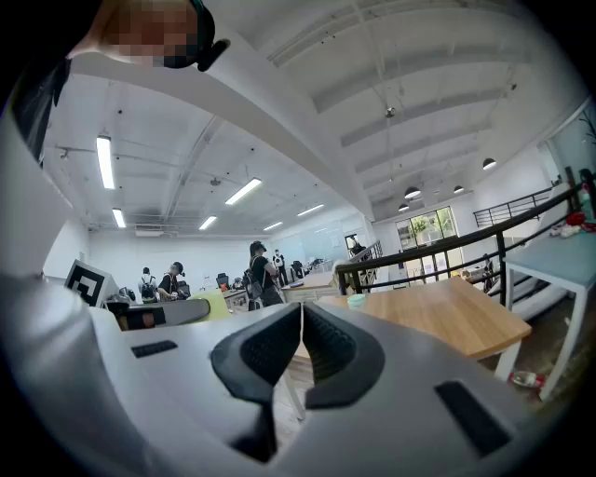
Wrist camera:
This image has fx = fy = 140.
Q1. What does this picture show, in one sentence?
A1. A fisheye view past a gripper's dark jaws shows a bright white workshop or office with tables, a black railing and several people in the background.

Q2. What distance separates the point seen at [356, 301] from the camera in m?
A2. 0.61 m, roughly.

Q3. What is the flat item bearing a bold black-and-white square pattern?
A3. A fiducial marker

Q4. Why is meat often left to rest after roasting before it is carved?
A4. Resting helps the meat keep more of its juices when it is cut.

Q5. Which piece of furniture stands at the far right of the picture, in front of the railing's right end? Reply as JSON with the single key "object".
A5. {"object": "table"}

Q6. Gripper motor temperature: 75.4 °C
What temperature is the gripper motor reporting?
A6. The gripper motor is reporting 75.4 °C.

